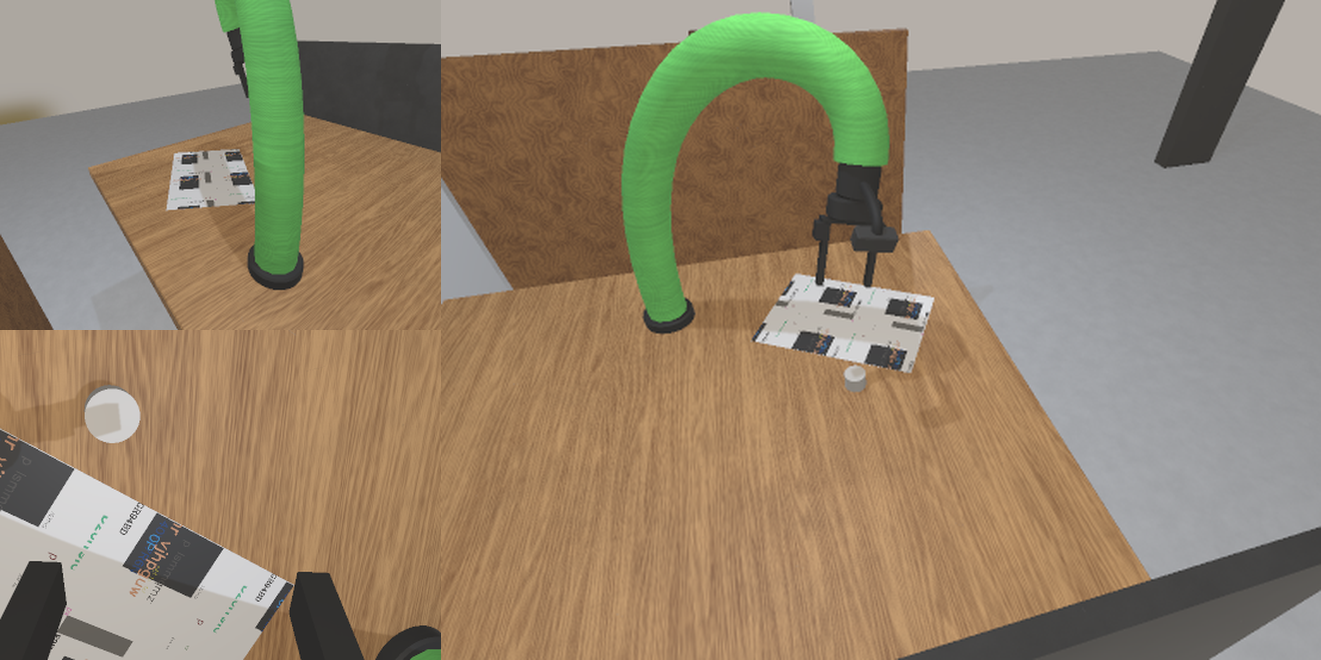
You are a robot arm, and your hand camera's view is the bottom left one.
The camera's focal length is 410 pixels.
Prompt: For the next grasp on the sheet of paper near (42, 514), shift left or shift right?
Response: left

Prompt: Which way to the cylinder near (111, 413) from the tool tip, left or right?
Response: left

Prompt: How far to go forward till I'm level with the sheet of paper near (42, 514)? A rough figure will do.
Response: 16 cm

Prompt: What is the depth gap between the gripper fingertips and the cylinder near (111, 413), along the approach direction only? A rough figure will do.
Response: 16 cm

